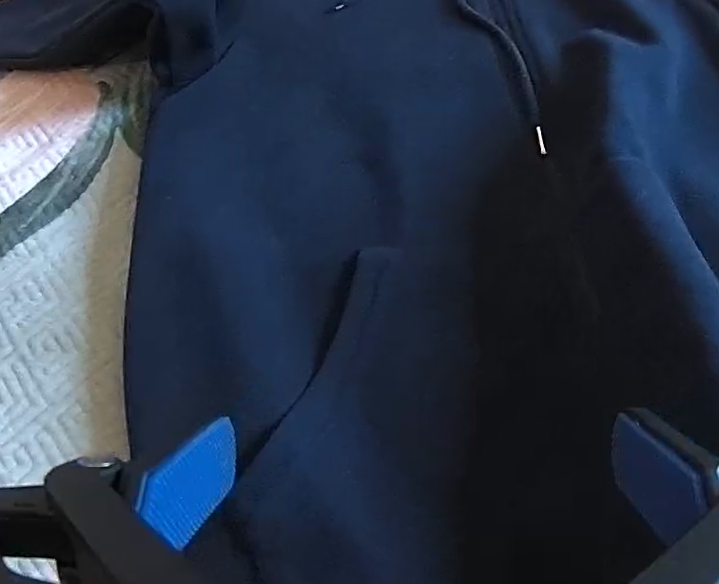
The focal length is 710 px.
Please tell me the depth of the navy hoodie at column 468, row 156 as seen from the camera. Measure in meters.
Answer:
0.425 m, roughly.
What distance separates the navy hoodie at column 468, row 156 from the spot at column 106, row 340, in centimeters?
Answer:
About 24.1 cm, straight-line.
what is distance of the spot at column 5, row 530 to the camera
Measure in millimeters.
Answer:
84 mm.
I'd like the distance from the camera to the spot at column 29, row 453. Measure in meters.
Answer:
Close to 0.350 m.
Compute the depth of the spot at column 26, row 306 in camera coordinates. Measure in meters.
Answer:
I'd say 0.406 m.
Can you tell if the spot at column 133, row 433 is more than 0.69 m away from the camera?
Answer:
no
